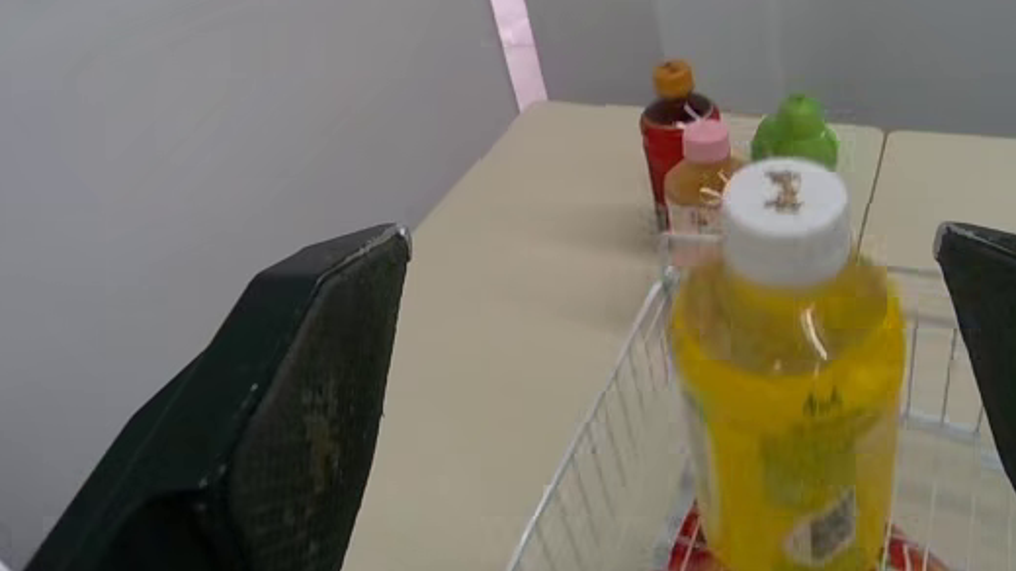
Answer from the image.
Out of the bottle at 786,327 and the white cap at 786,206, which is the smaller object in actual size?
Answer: white cap
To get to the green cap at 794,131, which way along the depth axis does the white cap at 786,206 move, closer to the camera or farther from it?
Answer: farther
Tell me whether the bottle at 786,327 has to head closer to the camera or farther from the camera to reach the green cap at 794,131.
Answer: farther
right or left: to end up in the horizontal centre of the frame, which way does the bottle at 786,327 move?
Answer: left
